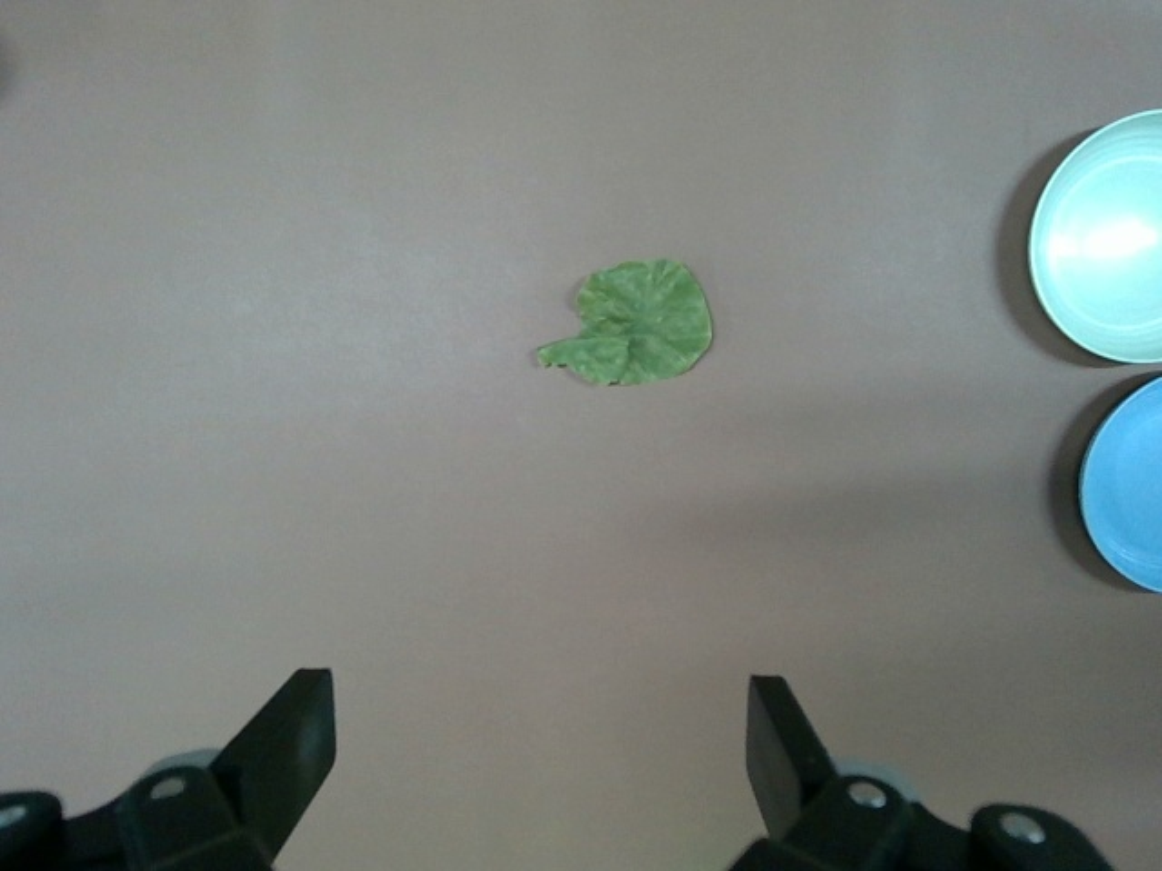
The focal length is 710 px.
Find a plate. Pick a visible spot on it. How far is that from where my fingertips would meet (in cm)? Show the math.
Where the fingertips would meet: at (542, 709), depth: about 16.4 cm
Plate: at (1095, 234), depth: about 57.7 cm
Forward = object depth - fingertip depth = 57.7 - 16.4 = 41.3 cm
Right of the fingertips: about 43.1 cm
Down from the fingertips: about -23.5 cm
Straight-line distance = sqrt(forward^2 + right^2 + down^2) = sqrt(41.3^2 + 43.1^2 + (-23.5)^2) = 64.2 cm
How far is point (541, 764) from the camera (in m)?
0.647
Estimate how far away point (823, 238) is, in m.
0.591
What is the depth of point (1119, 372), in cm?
59.7
